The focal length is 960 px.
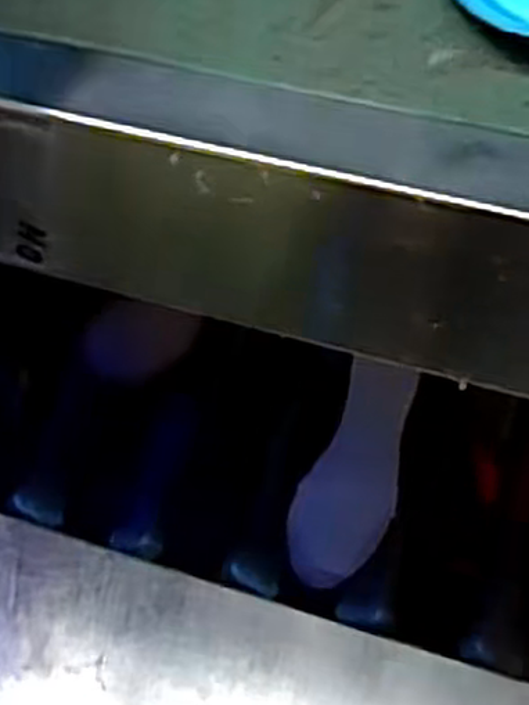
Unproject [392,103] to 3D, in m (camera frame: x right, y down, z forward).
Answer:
(0.045, -0.088, 0.365)

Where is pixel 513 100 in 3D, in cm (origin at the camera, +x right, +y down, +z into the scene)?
(8.9, -8.9, 37.0)

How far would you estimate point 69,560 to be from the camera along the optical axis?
67.2 cm

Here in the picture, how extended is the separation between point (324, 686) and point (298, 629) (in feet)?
0.137

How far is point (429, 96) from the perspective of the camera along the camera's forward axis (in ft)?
1.211

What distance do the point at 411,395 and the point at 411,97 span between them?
0.376m

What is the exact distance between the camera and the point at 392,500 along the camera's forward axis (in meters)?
0.710

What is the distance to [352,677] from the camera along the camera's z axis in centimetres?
62.3

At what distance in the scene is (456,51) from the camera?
38.6 centimetres

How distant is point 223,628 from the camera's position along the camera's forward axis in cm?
63.8

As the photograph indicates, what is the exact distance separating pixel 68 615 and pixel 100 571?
0.039 m

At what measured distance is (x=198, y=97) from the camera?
36.1 centimetres

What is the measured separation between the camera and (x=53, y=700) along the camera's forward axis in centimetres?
61.0

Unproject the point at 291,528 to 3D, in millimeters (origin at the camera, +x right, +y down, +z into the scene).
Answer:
(20, 136, 720)

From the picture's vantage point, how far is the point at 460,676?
0.626 m
